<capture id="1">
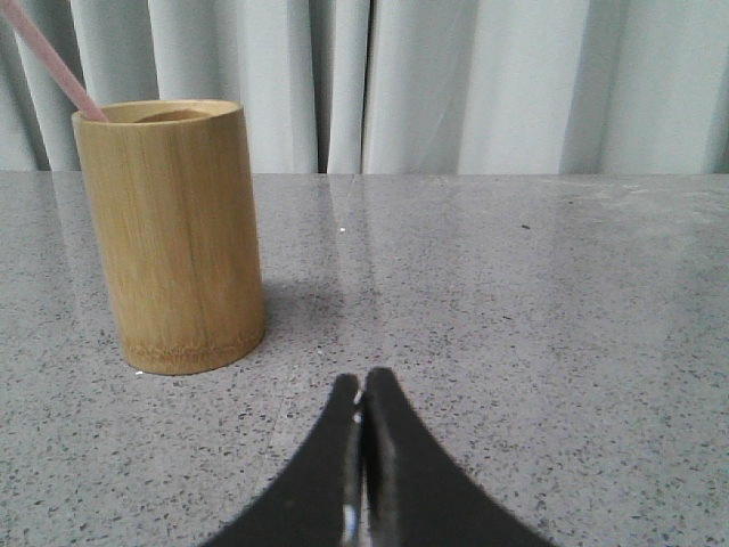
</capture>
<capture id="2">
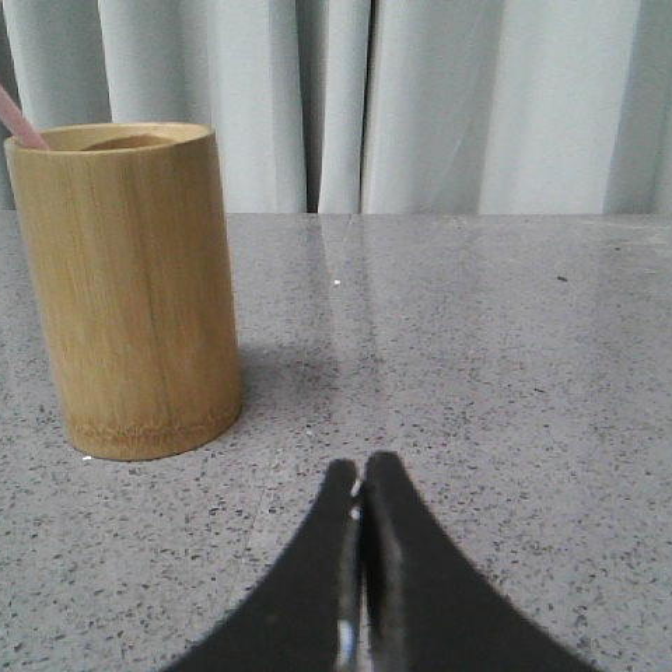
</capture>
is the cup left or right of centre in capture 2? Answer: Left
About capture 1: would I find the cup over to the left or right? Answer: Left
